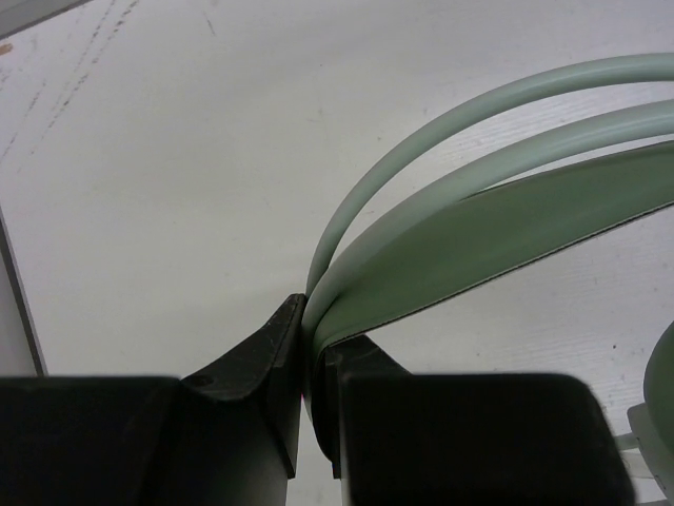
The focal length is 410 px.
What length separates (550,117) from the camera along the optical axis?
13.12 inches

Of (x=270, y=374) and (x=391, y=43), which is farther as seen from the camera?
(x=391, y=43)

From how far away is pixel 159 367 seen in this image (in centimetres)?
43.2

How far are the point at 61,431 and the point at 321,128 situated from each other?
36.6cm

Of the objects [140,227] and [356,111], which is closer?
[356,111]

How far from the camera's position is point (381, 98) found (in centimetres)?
35.9

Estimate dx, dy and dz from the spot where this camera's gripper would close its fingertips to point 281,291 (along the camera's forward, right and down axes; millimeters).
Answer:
(247, -50, 15)

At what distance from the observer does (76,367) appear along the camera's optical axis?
0.454 metres

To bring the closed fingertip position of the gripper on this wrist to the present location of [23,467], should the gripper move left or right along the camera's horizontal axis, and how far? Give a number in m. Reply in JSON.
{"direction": "left", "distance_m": 0.017}

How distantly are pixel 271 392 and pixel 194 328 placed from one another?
38.4 cm

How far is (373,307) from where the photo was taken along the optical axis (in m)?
0.102

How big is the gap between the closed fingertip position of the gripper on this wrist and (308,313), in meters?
0.037

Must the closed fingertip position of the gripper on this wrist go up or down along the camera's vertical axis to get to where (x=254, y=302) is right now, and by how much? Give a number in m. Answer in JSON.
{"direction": "down", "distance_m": 0.026}

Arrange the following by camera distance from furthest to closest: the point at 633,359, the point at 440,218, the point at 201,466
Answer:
the point at 633,359 → the point at 440,218 → the point at 201,466

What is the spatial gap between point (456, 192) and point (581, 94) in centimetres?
30.6

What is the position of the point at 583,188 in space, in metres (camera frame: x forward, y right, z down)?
(0.092, 0.055, -0.016)

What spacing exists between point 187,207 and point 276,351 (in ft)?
1.150

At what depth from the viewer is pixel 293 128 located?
37.8 centimetres

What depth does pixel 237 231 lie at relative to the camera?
39.9cm

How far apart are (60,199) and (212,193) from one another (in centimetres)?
17.8

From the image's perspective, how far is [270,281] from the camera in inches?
15.67

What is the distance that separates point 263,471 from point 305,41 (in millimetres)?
380

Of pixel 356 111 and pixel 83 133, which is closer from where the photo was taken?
pixel 356 111

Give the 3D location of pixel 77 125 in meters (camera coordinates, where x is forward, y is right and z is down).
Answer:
(0.422, -0.272, -0.138)

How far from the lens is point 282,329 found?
0.107 m

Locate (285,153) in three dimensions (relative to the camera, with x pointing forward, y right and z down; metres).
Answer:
(0.381, -0.050, -0.098)

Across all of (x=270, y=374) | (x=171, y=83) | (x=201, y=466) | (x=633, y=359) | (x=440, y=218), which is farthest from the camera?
(x=171, y=83)
